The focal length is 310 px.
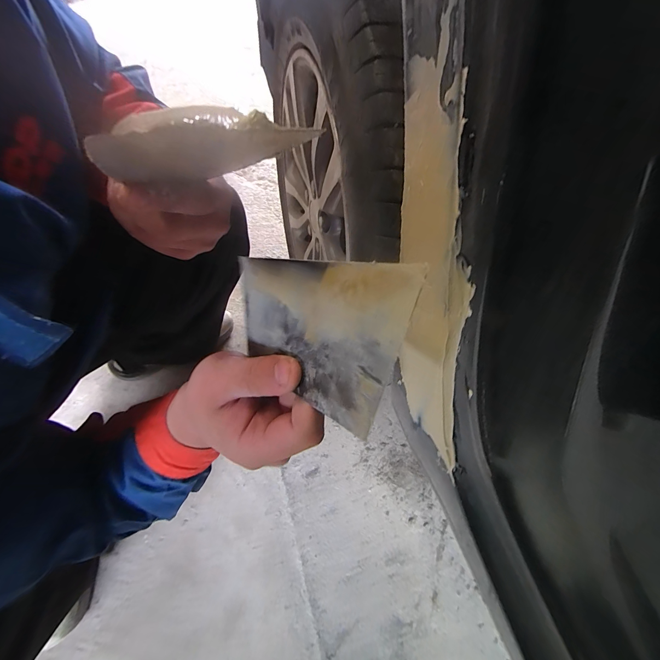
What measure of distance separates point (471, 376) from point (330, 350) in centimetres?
8.6

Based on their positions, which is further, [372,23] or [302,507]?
[302,507]

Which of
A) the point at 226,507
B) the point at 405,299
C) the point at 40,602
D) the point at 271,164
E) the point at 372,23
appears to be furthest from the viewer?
the point at 271,164

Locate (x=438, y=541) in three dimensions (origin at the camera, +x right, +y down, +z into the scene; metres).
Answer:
(0.195, 0.382, 0.555)

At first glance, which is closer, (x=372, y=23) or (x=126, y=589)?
(x=372, y=23)

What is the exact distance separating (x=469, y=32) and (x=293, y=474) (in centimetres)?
65.1

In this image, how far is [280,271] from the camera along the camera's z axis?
0.17 meters

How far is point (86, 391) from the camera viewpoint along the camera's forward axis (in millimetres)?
718

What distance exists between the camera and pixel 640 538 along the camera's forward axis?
0.515ft

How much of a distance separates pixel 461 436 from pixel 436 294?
4.00 inches

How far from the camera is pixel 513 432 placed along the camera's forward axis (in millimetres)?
183

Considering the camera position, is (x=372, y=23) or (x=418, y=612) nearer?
(x=372, y=23)

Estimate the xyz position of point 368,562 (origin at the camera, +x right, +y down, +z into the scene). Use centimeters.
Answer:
(6.6, 40.6, 53.6)

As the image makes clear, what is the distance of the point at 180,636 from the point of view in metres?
0.49

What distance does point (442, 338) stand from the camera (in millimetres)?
169

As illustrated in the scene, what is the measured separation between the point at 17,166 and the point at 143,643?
0.67 meters

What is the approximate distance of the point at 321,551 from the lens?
0.55 m

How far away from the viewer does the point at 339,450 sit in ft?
2.09

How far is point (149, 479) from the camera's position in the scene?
272 mm

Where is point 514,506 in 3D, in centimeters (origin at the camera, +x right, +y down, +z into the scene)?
(11.8, 11.3, 19.6)

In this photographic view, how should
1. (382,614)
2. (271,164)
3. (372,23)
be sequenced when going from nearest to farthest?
(372,23), (382,614), (271,164)

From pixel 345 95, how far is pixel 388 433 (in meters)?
0.59

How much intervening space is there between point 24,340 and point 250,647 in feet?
1.93
